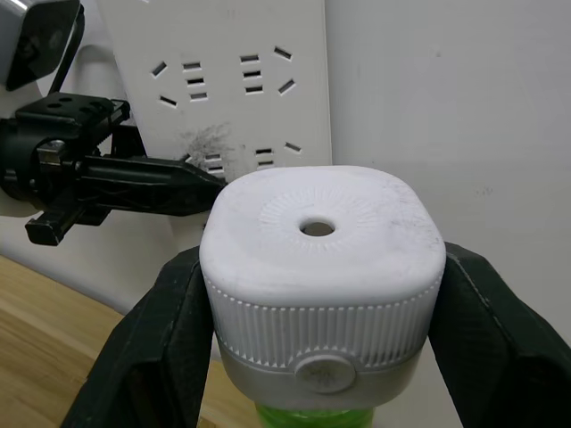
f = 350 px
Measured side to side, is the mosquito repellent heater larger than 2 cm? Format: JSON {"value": true}
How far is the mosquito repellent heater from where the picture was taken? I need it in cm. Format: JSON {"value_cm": 7.1}
